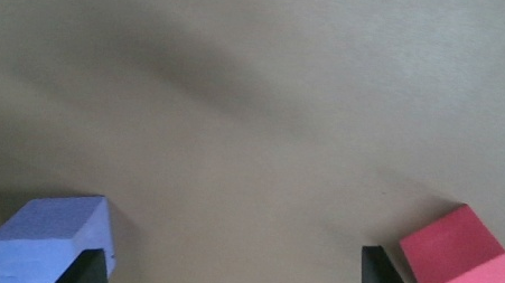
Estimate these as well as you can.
Pushing the matte pink-red foam cube at [460, 265] leftward: does that bring it nearer the image centre? yes
For the matte pink-red foam cube at [460, 265] to have a smaller x coordinate than the light blue block at [35, 246], which way must the x-axis increase across the image: right or left? left
